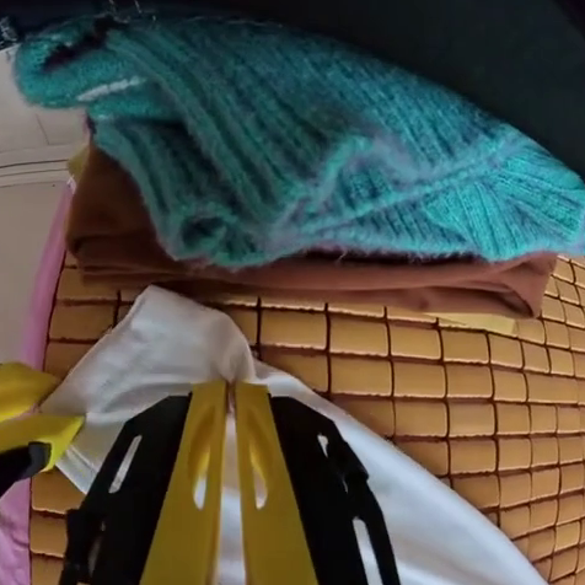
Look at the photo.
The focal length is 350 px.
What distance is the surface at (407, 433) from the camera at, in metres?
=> 0.169 metres
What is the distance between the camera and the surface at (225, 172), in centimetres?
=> 7.4 centimetres
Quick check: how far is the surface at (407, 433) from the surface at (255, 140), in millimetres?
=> 158 millimetres
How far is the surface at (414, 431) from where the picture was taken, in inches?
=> 6.7 inches
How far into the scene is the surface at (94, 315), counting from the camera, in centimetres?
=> 15.4 centimetres
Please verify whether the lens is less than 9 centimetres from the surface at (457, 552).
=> no
